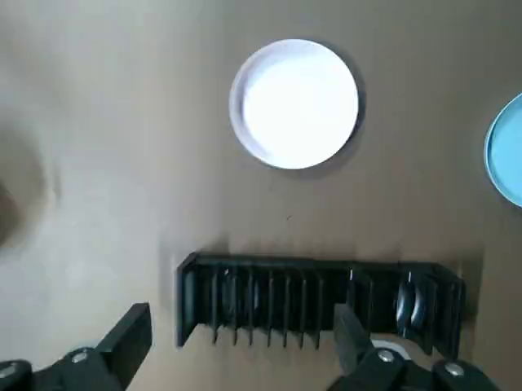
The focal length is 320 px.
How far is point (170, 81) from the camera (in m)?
0.488
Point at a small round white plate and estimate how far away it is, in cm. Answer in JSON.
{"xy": [294, 102], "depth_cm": 48.2}
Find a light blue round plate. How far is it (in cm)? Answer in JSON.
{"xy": [506, 151], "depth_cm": 47.4}
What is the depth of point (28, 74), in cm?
49.8
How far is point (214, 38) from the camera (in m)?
0.477
